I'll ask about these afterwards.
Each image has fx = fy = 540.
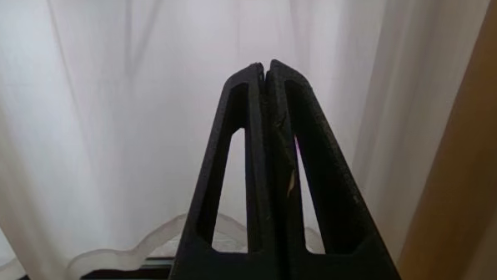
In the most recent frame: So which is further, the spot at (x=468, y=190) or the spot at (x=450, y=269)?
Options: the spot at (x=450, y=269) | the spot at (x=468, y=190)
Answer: the spot at (x=450, y=269)
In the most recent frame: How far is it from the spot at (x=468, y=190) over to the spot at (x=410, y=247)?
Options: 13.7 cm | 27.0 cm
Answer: 13.7 cm
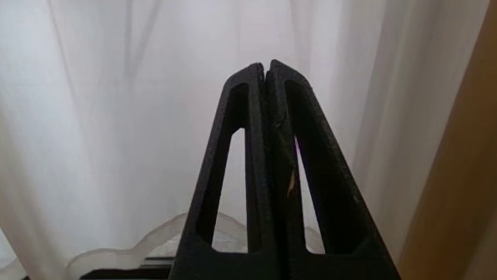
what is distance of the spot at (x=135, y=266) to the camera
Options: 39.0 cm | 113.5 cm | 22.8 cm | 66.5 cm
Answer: 113.5 cm
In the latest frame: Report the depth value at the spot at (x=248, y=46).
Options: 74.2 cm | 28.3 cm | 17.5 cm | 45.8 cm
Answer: 74.2 cm
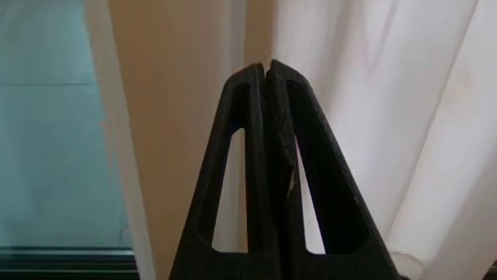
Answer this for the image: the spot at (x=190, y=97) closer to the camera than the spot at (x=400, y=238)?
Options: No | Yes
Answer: Yes
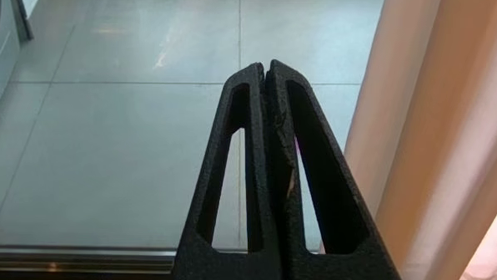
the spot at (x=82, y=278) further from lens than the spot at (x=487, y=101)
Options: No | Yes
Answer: Yes
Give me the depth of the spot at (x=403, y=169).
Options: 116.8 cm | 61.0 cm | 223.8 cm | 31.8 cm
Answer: 61.0 cm
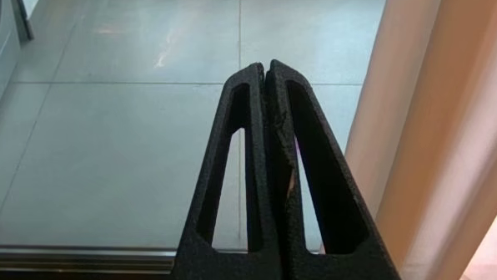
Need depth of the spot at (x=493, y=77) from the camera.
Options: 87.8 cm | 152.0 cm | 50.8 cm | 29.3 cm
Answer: 50.8 cm
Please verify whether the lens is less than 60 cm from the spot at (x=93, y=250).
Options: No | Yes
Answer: No
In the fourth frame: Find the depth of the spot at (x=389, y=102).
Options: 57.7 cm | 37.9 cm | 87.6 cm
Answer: 57.7 cm
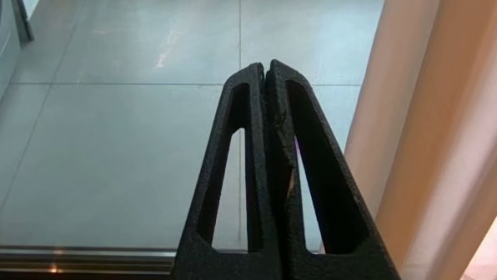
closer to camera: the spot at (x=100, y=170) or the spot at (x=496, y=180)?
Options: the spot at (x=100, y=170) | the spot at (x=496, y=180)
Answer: the spot at (x=496, y=180)
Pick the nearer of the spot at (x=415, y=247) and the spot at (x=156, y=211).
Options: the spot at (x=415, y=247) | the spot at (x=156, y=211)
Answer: the spot at (x=415, y=247)
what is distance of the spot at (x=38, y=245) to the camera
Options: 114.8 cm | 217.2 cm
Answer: 114.8 cm
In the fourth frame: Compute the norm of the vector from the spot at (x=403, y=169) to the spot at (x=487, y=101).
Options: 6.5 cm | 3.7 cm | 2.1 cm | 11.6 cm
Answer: 11.6 cm
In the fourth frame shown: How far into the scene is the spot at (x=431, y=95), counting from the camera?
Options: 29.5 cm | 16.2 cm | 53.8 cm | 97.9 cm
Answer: 53.8 cm
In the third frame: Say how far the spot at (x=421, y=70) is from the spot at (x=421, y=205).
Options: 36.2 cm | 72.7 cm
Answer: 36.2 cm
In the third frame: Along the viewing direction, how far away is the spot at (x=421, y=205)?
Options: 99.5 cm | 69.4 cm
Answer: 99.5 cm
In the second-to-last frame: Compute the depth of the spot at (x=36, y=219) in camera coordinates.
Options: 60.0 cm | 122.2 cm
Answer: 122.2 cm
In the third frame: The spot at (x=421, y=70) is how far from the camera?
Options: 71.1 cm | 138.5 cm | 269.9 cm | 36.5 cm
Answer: 71.1 cm
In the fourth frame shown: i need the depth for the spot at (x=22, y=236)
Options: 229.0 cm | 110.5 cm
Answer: 110.5 cm
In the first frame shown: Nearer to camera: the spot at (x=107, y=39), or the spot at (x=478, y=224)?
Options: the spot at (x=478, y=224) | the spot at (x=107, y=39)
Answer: the spot at (x=107, y=39)
